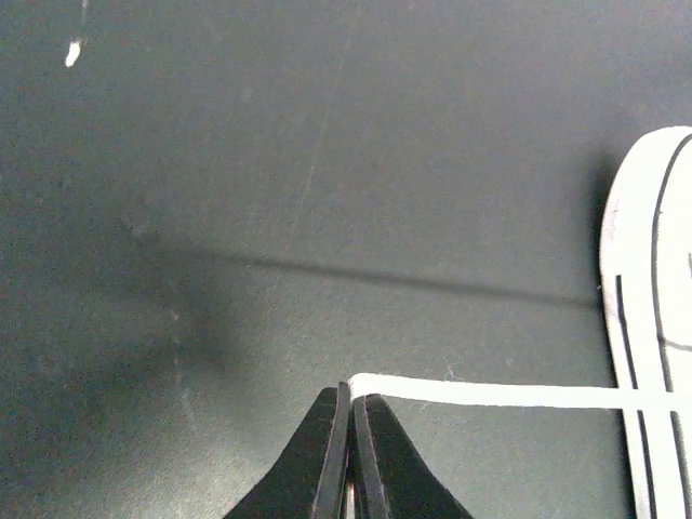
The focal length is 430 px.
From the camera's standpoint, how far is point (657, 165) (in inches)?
9.17

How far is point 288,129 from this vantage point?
0.140m

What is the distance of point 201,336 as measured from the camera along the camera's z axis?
0.120 meters

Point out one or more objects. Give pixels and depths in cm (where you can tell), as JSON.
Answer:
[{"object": "sole", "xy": [638, 325], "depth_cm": 22.7}, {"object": "lace", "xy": [487, 395]}]

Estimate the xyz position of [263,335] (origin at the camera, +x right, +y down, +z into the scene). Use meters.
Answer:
(-0.026, 0.022, 0.130)

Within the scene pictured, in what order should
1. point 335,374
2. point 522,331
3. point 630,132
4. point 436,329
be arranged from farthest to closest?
point 630,132
point 522,331
point 436,329
point 335,374

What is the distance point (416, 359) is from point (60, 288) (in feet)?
0.391

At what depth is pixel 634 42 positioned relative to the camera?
302 mm

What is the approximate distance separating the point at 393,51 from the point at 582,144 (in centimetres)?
14.4

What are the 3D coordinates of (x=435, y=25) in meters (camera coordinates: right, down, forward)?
(0.038, -0.103, 0.183)

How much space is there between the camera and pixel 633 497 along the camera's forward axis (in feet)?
0.810

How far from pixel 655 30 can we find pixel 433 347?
335 mm

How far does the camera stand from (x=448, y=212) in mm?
179

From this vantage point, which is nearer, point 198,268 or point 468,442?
point 198,268

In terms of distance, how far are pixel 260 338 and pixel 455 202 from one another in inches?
4.04

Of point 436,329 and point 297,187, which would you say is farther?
point 436,329

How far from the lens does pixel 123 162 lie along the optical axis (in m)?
0.112

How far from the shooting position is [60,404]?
0.100 m
